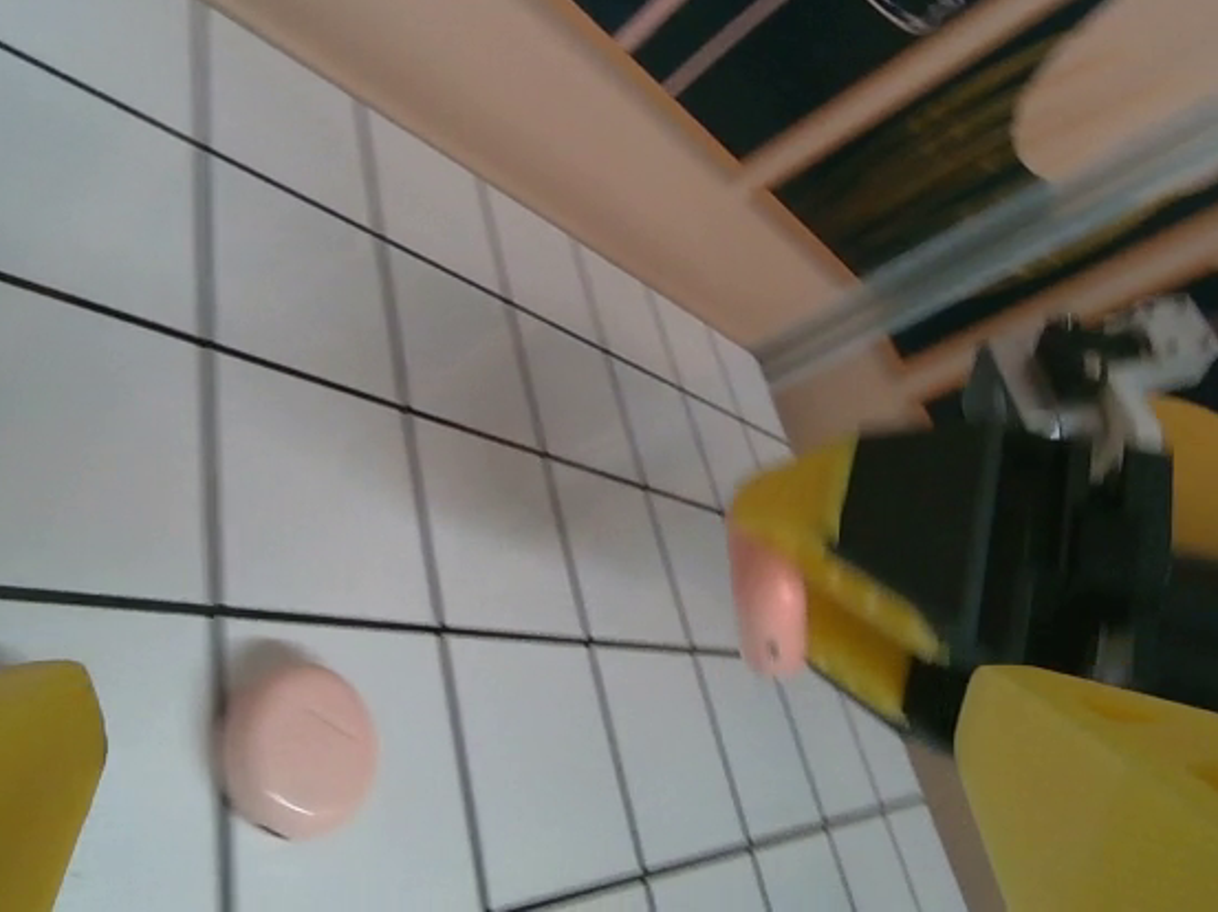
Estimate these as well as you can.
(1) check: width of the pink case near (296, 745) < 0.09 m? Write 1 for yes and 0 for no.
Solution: 1
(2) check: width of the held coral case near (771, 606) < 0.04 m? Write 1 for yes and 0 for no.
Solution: 1
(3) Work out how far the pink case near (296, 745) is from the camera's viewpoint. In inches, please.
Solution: ~9.7 in.
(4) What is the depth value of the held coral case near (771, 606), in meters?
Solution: ~0.240 m.
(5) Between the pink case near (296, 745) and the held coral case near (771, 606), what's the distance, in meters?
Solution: ~0.140 m.
